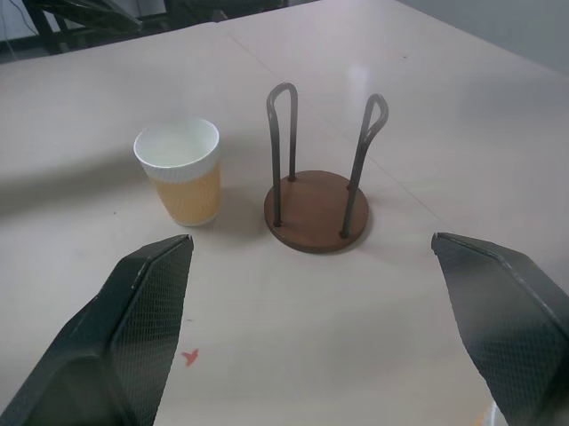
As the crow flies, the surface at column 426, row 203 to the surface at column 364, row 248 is 0.090 m.
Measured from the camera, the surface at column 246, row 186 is 0.379 m away.
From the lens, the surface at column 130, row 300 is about 0.065 m away.
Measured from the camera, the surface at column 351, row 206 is 0.323 m away.
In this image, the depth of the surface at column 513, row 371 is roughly 0.070 m.
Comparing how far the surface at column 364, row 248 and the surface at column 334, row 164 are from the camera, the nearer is the surface at column 364, row 248.
